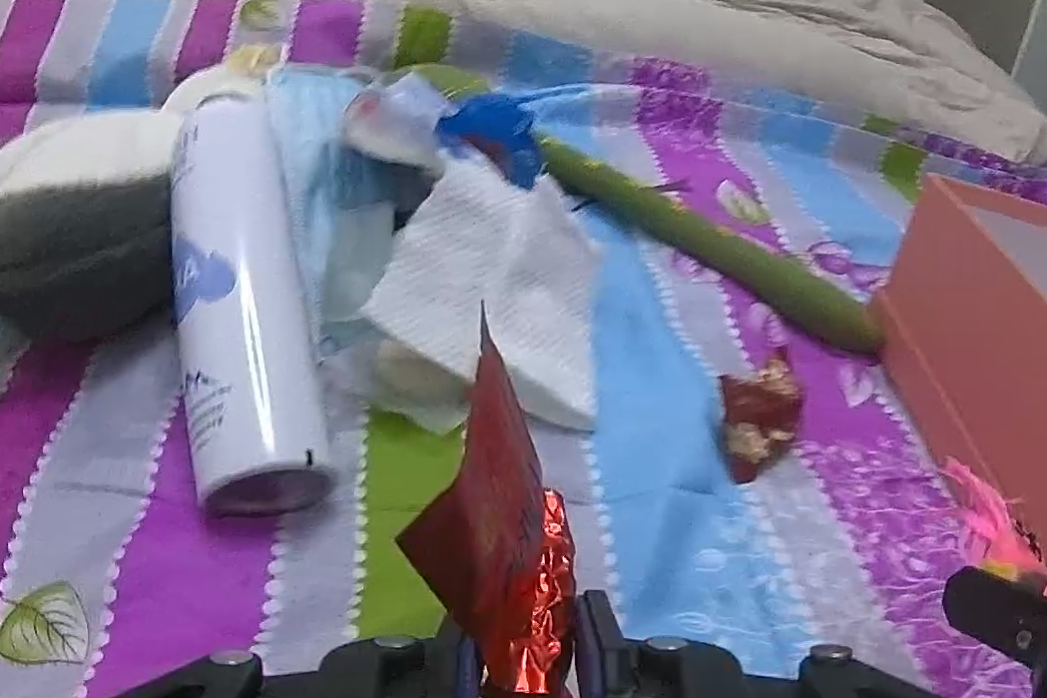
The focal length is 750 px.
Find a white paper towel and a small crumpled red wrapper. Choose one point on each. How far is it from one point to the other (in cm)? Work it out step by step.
White paper towel: at (492, 276), depth ≈ 35.5 cm
Small crumpled red wrapper: at (757, 411), depth ≈ 35.7 cm
Difference across the image ≈ 14.5 cm
Depth difference = 35.7 − 35.5 = 0.2 cm
Total distance = √(difference across the image² + depth difference²) = √(14.5² + 0.2²) = 14.5 cm
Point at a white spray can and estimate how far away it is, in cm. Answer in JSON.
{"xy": [244, 306], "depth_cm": 30.0}
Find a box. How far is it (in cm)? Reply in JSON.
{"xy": [1032, 365], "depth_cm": 30.0}
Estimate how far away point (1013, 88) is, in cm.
97.7
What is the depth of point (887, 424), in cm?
40.5
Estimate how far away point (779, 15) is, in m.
0.91
